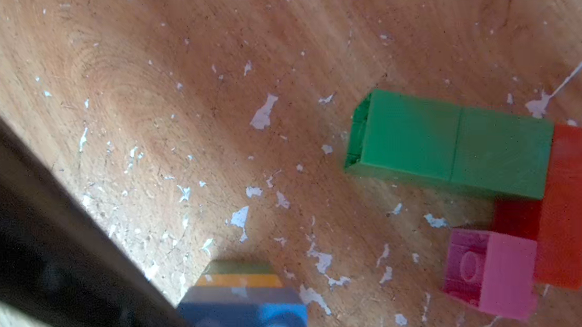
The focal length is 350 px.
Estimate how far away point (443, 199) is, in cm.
17.8
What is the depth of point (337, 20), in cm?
18.6
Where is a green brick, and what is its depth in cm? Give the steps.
Location: (505, 144)
Edge pixels: (456, 147), (548, 162)
Size in the image = sqrt((548 - 456)**2 + (162 - 147)**2) = 93 px
True size ~ 3.8 cm
Distance = focal length * true size / size in the image = 350 * 3.8 / 93 = 14.3 cm
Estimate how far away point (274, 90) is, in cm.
18.6
